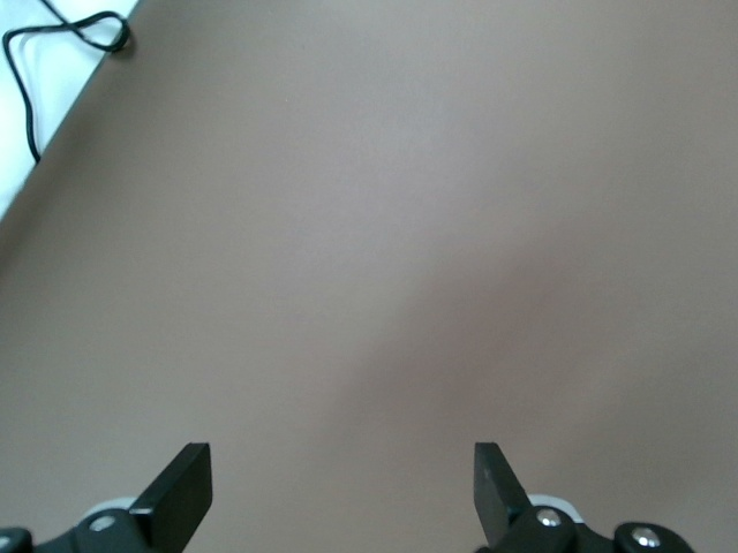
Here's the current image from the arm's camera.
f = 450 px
camera to the surface at (358, 237) distance pls
(in inches) Return JSON.
Answer:
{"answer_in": 16.6}
What distance separates the surface at (358, 237) from the surface at (575, 311) in inches? Return JSON.
Answer:
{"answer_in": 8.4}
If I'm looking through this camera, how far away is the surface at (550, 318) in inches? Return JSON.
Answer:
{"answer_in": 16.3}
what depth is the surface at (93, 438) at
(in inches) Return JSON.
Answer:
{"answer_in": 18.6}
Estimate the camera's range to the surface at (80, 66). (in inches) Return JSON.
Answer:
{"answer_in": 16.8}
Could you estimate how far the surface at (361, 411) is from the camera in inches? Return JSON.
Answer:
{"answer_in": 17.5}
